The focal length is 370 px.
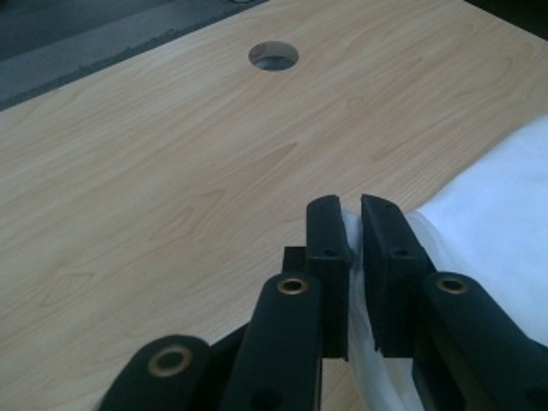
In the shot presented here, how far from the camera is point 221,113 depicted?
0.324 m

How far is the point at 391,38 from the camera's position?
0.382 m

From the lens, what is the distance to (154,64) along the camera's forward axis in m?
0.365

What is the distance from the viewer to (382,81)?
13.54 inches

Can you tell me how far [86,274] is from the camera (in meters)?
0.245

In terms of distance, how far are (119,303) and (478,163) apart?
277mm

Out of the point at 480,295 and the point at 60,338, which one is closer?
the point at 480,295

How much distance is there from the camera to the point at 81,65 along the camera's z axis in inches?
52.32

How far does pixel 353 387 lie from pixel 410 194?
14.2cm

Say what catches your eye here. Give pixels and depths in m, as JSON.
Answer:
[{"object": "cloth", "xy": [547, 249], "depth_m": 0.236}]

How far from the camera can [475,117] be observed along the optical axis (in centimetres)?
31.4

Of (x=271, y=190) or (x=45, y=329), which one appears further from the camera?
(x=271, y=190)

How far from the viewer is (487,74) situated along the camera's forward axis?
1.140 feet

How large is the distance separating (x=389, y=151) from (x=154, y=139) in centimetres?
19.0

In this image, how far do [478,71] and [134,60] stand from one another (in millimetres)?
336

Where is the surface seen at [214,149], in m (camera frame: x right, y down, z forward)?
(-0.046, -0.044, 0.301)

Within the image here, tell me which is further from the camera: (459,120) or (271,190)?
(459,120)

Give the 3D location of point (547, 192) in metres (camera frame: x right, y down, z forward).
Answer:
(0.204, -0.010, 0.258)
